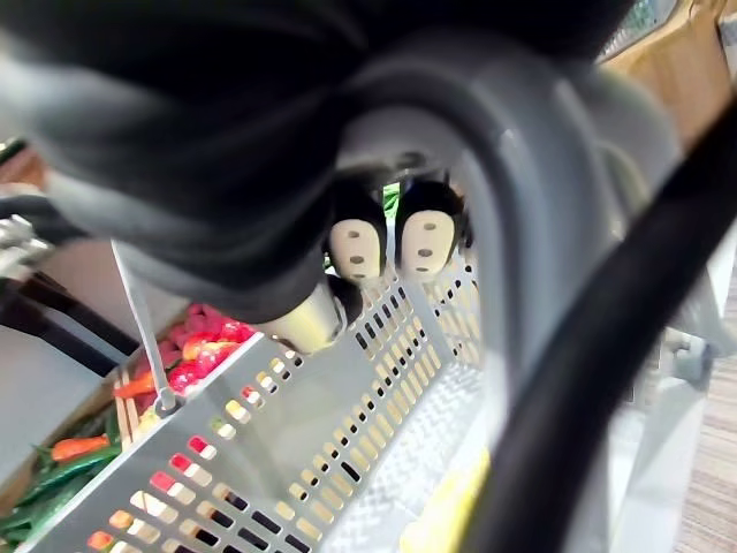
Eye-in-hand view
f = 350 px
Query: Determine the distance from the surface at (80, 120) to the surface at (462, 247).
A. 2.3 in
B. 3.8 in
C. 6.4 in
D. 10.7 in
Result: B.
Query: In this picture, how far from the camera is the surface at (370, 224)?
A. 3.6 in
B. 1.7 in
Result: A.
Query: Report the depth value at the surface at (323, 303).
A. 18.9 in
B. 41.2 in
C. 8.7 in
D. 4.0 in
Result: D.
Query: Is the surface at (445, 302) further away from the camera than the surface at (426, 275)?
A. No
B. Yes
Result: B.
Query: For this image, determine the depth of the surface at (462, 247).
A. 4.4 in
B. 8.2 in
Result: A.
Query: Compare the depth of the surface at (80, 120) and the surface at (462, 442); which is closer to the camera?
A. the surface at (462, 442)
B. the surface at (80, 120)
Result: B.
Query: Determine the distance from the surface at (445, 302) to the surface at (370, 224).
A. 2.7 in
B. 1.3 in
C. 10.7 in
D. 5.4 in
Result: C.
